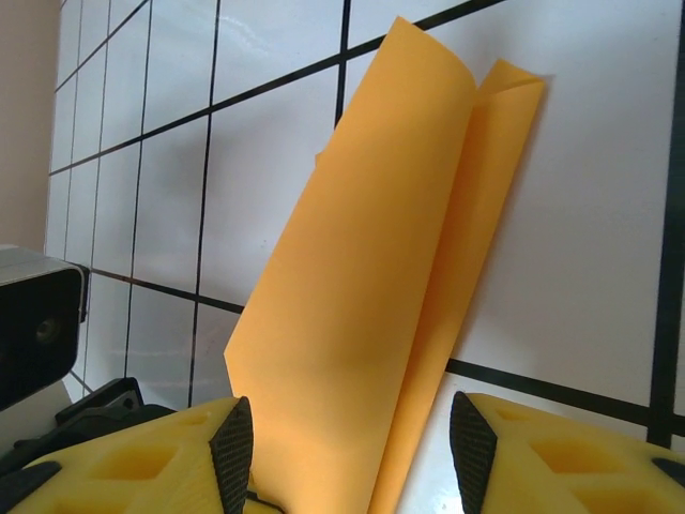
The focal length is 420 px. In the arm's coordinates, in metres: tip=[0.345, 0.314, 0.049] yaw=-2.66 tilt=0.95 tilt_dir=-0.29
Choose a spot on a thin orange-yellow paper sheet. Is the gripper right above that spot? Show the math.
Thin orange-yellow paper sheet: pixel (338, 348)
Going straight down, the gripper lands at: (436, 397)
Gap right in the picture ≈ -0.013 m
Gap up in the picture ≈ 0.015 m
Picture right, in the arm's axes = (cos(yaw), sin(yaw)) = (cos(-2.66), sin(-2.66)) = (-0.886, -0.463)
Picture up, in the arm's axes = (-sin(yaw), cos(yaw)) = (0.463, -0.886)
Move = gap right × picture right + gap up × picture up = -0.013 × (-0.886, -0.463) + 0.015 × (0.463, -0.886) = (0.018, -0.007) m
New position = tip + move = (0.345, 0.314) + (0.018, -0.007) = (0.363, 0.307) m
Distance to move = √(0.018² + (-0.007)²) = 0.019 m
Lined up (within 0.02 m)? 0.019 < 0.02, so yes
